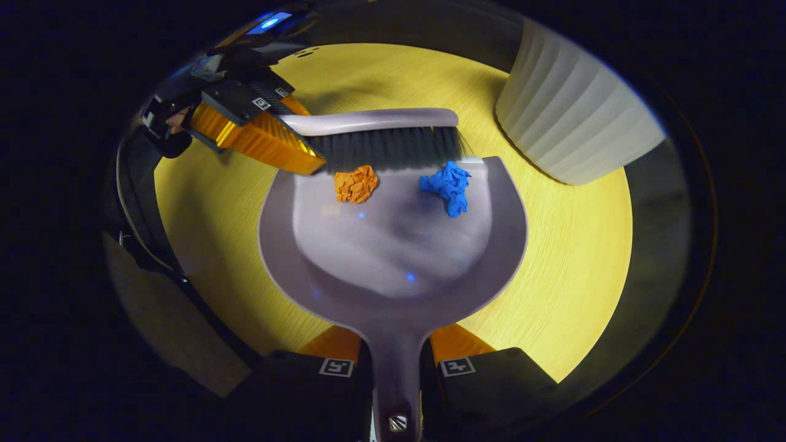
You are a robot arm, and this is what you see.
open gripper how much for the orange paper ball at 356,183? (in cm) Around 4.1 cm, I'd say.
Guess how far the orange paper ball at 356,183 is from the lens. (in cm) Somewhere near 17.2 cm.
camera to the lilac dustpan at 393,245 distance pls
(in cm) I'd estimate 16.9 cm.
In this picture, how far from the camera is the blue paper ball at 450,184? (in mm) Close to 167 mm.
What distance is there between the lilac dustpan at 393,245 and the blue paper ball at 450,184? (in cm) Roughly 8.0 cm.
